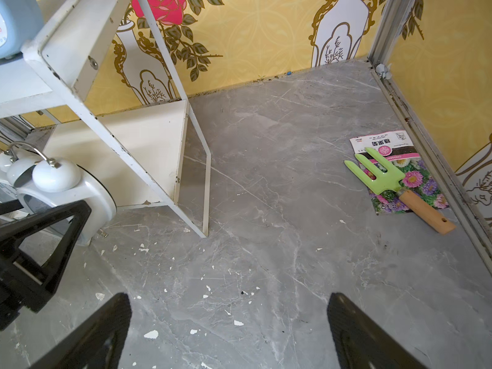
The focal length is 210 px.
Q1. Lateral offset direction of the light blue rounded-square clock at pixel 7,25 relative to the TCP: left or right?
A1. left

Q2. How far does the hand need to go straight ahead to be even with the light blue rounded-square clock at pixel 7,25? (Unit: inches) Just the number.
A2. 6

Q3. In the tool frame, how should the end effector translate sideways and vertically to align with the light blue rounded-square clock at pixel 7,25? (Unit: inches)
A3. 7 to the left, 5 up

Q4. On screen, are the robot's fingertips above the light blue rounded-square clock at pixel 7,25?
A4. no

